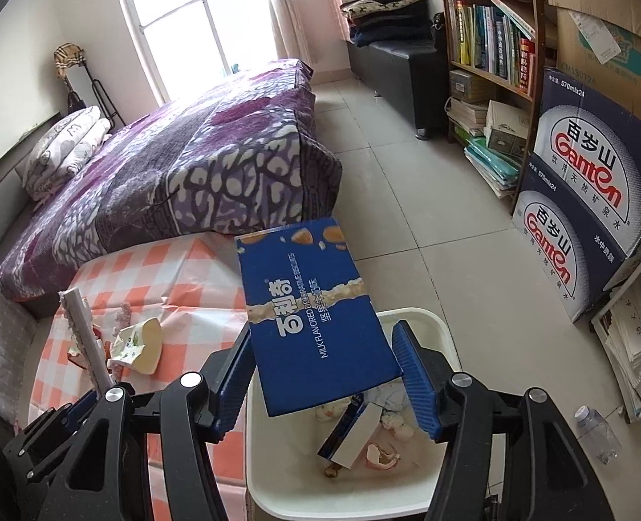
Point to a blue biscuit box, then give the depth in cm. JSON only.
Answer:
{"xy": [310, 307], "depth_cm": 11.1}

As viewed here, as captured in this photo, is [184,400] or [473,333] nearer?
[184,400]

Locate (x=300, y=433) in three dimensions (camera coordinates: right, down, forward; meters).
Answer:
(-0.033, 0.265, 0.362)

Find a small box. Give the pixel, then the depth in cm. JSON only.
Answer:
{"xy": [350, 432], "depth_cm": 41.0}

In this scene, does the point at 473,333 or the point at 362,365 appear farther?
the point at 473,333

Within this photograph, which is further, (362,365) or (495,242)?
(495,242)

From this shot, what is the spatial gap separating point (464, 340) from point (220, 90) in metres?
1.367

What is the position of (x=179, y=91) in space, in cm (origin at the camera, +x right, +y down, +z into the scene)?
(-136.1, -161.5, 200.7)

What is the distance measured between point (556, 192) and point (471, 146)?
14.35 inches

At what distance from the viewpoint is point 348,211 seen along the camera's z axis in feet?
2.733

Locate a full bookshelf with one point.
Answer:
(488, 35)

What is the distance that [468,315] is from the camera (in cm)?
53.5

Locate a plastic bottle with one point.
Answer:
(597,434)

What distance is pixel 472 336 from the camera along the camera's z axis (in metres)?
0.503

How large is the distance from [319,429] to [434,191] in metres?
0.751

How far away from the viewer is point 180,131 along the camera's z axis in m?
0.692

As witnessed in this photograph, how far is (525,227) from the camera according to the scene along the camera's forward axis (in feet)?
1.968

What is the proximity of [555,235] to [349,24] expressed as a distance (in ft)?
5.264

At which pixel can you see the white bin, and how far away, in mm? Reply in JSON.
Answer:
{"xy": [256, 458], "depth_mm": 222}

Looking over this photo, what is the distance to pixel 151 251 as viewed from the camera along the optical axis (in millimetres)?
484

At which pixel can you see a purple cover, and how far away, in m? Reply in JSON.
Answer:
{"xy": [172, 169], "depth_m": 0.506}

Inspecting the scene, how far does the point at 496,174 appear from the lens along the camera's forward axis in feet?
2.111

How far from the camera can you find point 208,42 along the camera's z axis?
170.3 centimetres
